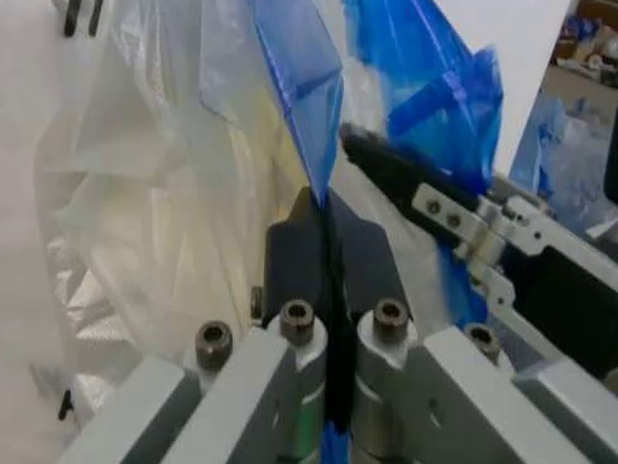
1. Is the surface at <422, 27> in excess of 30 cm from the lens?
No.
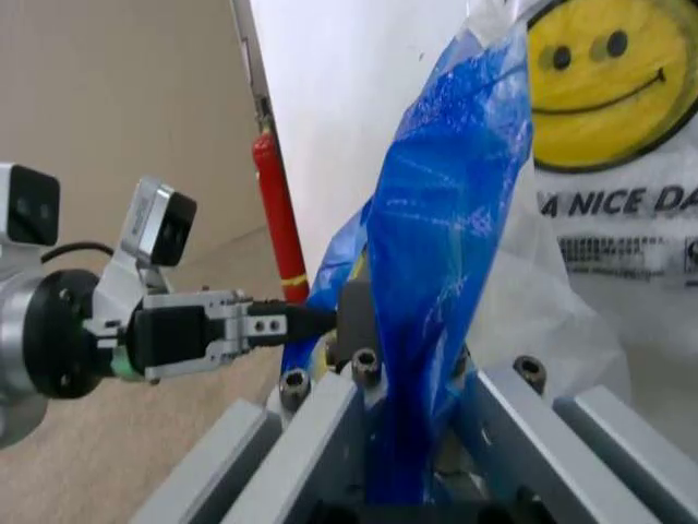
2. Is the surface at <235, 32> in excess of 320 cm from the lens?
No.
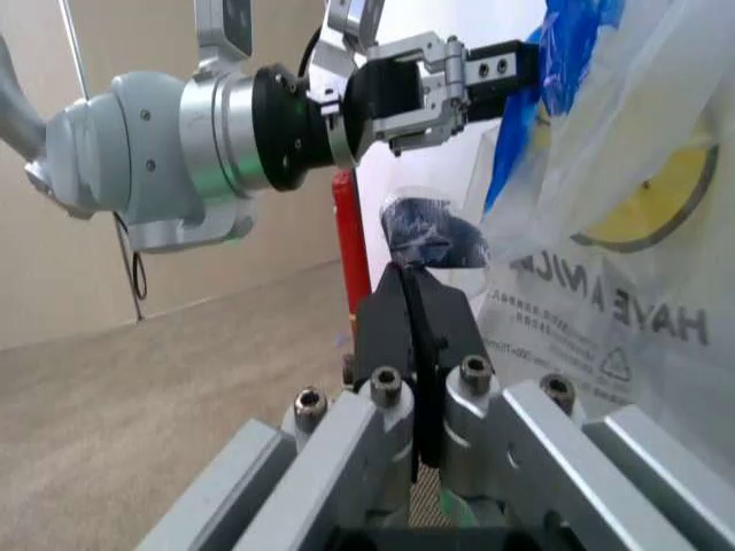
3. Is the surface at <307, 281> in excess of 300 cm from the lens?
No.
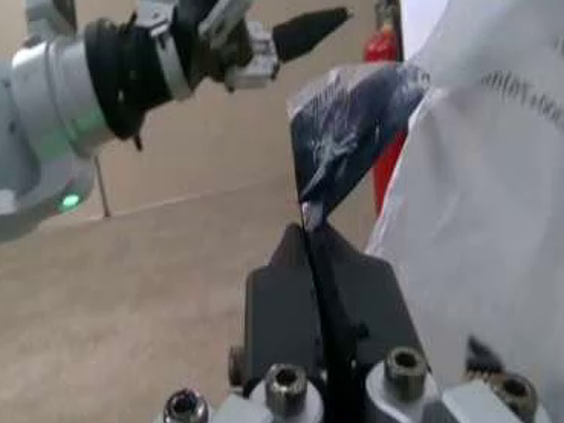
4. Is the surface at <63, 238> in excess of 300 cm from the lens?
No.
